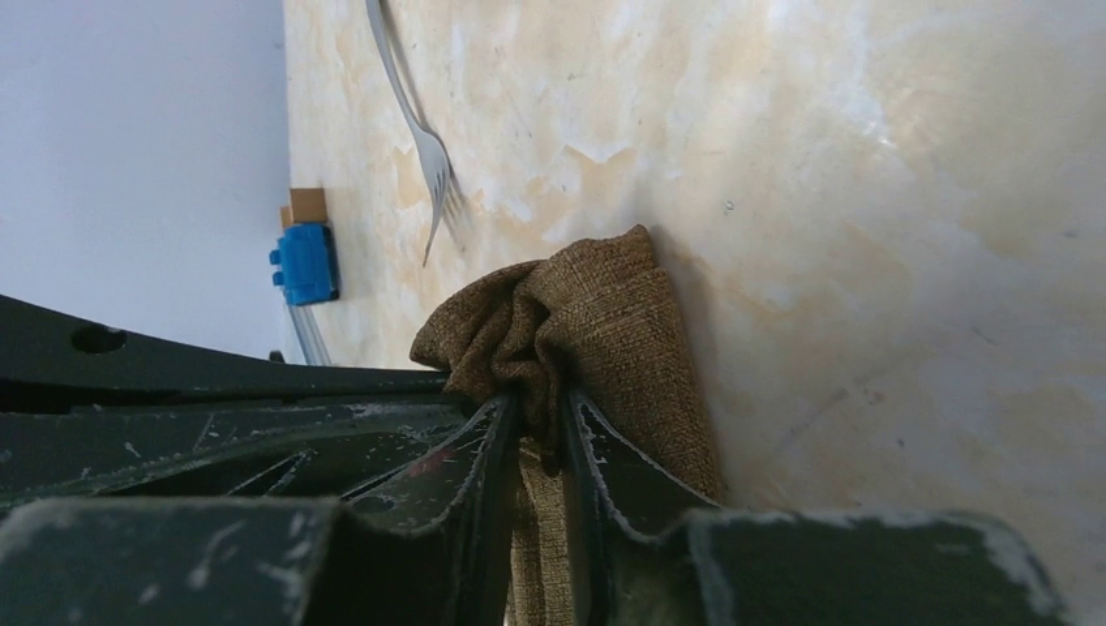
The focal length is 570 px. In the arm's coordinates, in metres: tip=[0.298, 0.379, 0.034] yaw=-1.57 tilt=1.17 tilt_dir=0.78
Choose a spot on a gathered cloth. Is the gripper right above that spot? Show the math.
Gathered cloth: at (614, 326)
Going straight down, the gripper lands at: (538, 394)
Error right in the image ≈ 0.030 m
Error up in the image ≈ 0.023 m
Image right, in the arm's axes = (cos(yaw), sin(yaw)) = (cos(-1.57), sin(-1.57)) = (0.001, -1.000)
Image up, in the arm's axes = (-sin(yaw), cos(yaw)) = (1.000, 0.001)
Move = error right × image right + error up × image up = 0.030 × (0.001, -1.000) + 0.023 × (1.000, 0.001) = (0.023, -0.030) m
Target = tip + move = (0.298, 0.379) + (0.023, -0.030) = (0.321, 0.349) m
Length of the move = √(0.023² + (-0.030)²) = 0.038 m
Lined up (within 0.02 m)? 0.038 ≥ 0.02, so no
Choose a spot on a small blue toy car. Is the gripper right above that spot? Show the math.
Small blue toy car: at (303, 261)
Going straight down, the gripper lands at: (538, 394)
Error right in the image ≈ -0.315 m
Error up in the image ≈ 0.019 m
Image right, in the arm's axes = (cos(yaw), sin(yaw)) = (cos(-1.57), sin(-1.57)) = (0.001, -1.000)
Image up, in the arm's axes = (-sin(yaw), cos(yaw)) = (1.000, 0.001)
Move = error right × image right + error up × image up = -0.315 × (0.001, -1.000) + 0.019 × (1.000, 0.001) = (0.019, 0.315) m
Target = tip + move = (0.298, 0.379) + (0.019, 0.315) = (0.317, 0.694) m
Length of the move = √(0.019² + 0.315²) = 0.316 m
Lined up (within 0.02 m)? 0.316 ≥ 0.02, so no
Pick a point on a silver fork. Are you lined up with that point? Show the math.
Silver fork: at (424, 144)
Going straight down, the gripper lands at: (538, 394)
Error right in the image ≈ -0.107 m
Error up in the image ≈ 0.078 m
Image right, in the arm's axes = (cos(yaw), sin(yaw)) = (cos(-1.57), sin(-1.57)) = (0.001, -1.000)
Image up, in the arm's axes = (-sin(yaw), cos(yaw)) = (1.000, 0.001)
Move = error right × image right + error up × image up = -0.107 × (0.001, -1.000) + 0.078 × (1.000, 0.001) = (0.078, 0.107) m
Target = tip + move = (0.298, 0.379) + (0.078, 0.107) = (0.376, 0.486) m
Length of the move = √(0.078² + 0.107²) = 0.132 m
Lined up (within 0.02 m)? 0.132 ≥ 0.02, so no
